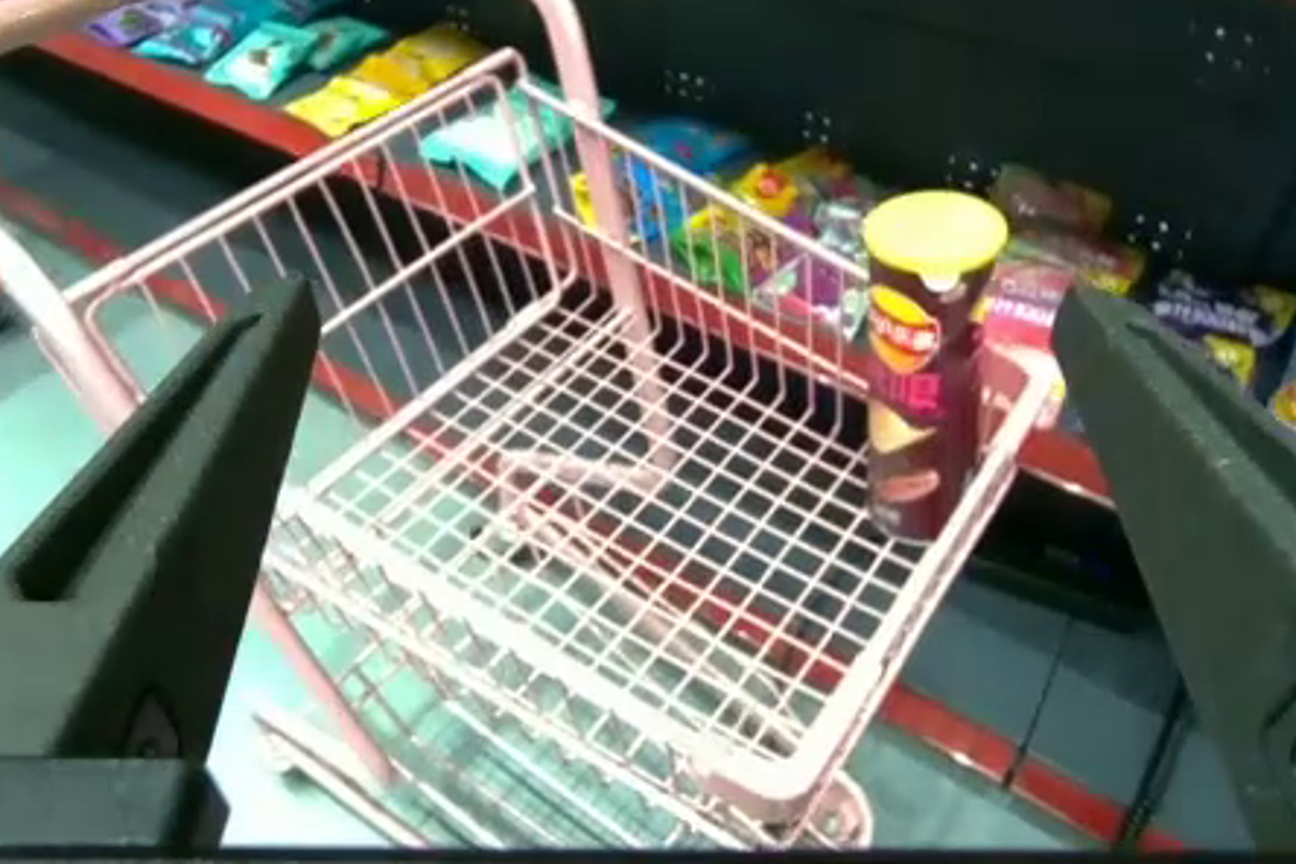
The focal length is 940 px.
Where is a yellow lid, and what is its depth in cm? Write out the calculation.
Pixel: (935, 234)
Edge pixels: (865, 233), (1005, 233)
Apparent size = 1005 - 865 = 140 px
True size: about 6.6 cm
Depth = focal length * true size / apparent size = 940 * 6.6 / 140 = 44.3 cm
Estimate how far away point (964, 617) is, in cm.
106.1
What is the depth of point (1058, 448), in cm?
75.4
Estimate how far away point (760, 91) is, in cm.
106.7
